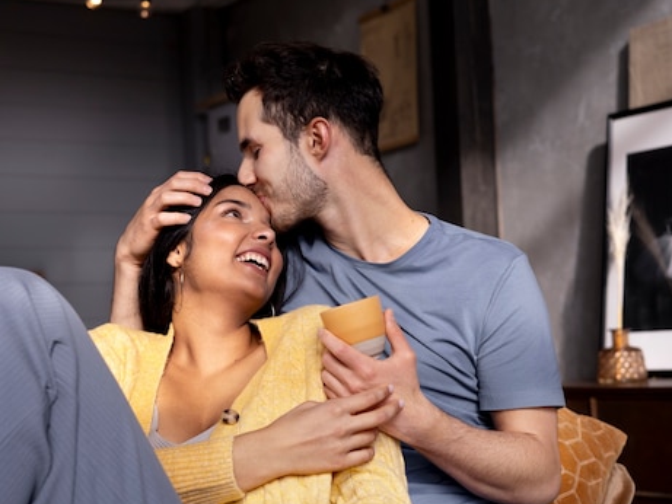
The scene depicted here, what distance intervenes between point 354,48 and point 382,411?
4.75m

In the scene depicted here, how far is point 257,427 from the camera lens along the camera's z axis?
1937mm

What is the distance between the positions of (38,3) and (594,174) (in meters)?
4.38

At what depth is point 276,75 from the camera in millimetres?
2474

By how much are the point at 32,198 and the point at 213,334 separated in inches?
217

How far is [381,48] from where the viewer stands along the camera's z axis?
599 centimetres

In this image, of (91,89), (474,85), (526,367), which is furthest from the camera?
(91,89)

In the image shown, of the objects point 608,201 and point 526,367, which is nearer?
point 526,367

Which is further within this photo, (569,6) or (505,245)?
(569,6)

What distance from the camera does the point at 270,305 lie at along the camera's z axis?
2.40 m

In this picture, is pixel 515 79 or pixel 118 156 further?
pixel 118 156

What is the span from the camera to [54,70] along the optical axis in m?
7.56

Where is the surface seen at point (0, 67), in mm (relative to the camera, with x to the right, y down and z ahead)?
(-2105, -1158, 7384)

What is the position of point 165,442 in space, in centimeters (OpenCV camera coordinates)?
(-30, 33, 203)

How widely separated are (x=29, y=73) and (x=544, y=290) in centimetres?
411

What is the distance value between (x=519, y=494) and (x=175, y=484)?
61cm

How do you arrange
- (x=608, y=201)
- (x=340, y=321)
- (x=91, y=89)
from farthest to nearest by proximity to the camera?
(x=91, y=89) → (x=608, y=201) → (x=340, y=321)

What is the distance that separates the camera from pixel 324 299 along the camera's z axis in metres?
2.41

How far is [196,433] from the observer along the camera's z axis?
207 cm

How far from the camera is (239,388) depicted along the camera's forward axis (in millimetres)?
2143

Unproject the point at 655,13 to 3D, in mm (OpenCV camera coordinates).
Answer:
(1131, -844, 4207)

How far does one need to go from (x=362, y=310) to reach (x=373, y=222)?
0.64 meters

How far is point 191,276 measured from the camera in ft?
7.47
